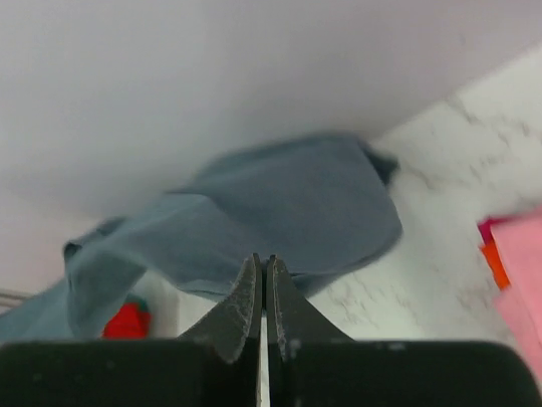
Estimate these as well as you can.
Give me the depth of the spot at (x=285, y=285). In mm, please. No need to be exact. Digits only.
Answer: 111
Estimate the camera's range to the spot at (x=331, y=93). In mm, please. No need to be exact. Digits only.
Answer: 500
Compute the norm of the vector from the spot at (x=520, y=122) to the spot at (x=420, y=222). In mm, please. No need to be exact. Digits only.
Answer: 165
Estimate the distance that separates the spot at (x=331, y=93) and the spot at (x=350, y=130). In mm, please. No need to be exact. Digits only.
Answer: 82
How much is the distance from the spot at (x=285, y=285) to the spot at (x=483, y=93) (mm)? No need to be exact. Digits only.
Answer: 507
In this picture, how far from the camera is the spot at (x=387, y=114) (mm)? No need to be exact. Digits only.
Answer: 546
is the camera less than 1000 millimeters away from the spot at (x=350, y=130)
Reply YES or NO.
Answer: YES
